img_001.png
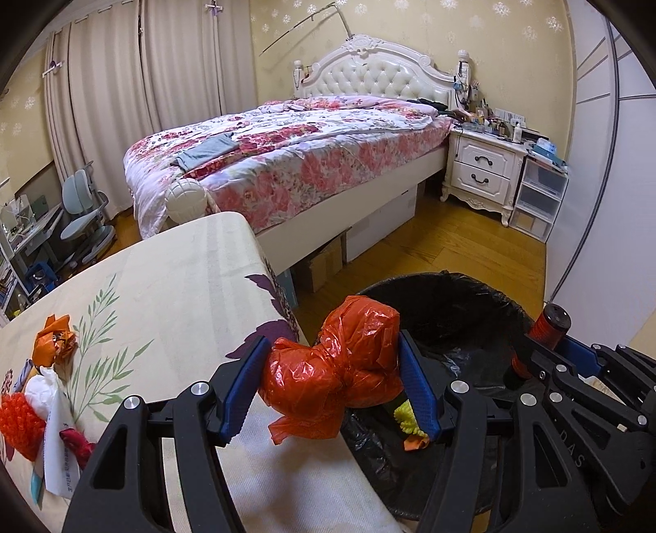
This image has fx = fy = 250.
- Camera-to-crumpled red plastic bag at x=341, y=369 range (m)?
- about 0.101 meters
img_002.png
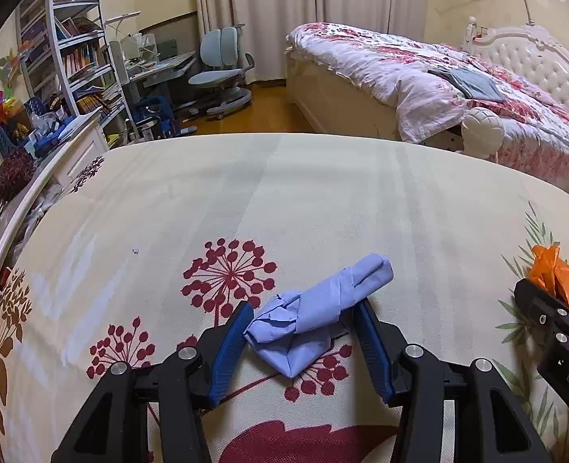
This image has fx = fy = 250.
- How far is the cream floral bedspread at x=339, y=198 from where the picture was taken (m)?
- about 0.172 meters
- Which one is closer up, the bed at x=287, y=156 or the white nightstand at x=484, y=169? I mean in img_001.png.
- the bed
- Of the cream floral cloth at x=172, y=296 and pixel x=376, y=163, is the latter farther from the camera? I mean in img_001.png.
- yes
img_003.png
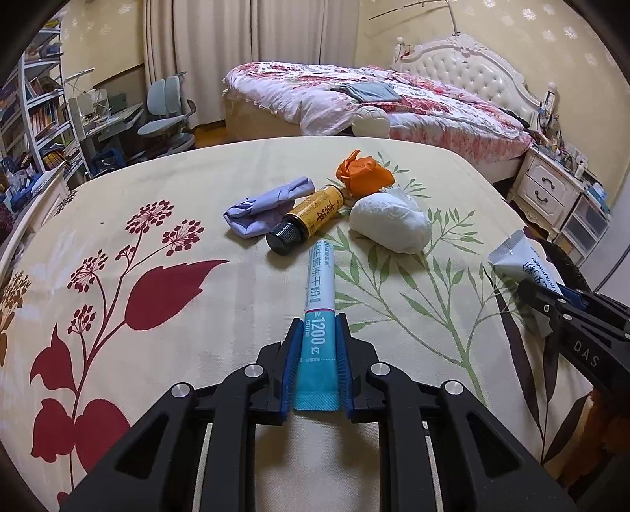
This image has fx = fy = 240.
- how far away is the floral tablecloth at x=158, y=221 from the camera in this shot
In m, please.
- about 0.193 meters
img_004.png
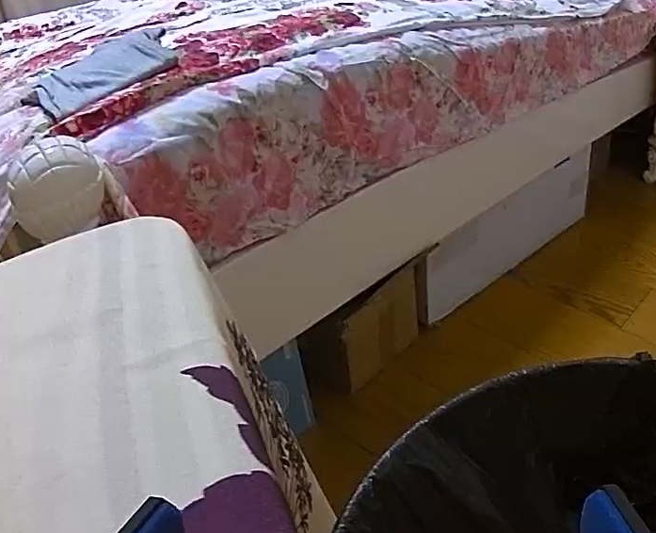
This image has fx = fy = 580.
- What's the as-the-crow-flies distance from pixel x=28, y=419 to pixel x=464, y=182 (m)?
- about 0.872 meters
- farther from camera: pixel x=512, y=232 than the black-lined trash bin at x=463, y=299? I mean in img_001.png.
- yes
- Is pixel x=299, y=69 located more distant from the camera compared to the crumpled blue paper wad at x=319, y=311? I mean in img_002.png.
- yes
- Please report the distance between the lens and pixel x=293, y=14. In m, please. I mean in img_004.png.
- about 0.827 meters
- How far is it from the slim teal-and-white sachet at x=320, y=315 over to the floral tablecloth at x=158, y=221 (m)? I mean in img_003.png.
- about 0.185 meters
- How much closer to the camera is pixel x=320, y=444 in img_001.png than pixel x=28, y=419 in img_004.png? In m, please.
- 0.090 meters
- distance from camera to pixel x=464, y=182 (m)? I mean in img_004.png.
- about 0.973 meters
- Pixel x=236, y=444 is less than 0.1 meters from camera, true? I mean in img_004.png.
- no
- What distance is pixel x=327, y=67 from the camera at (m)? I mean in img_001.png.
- about 1.883 meters
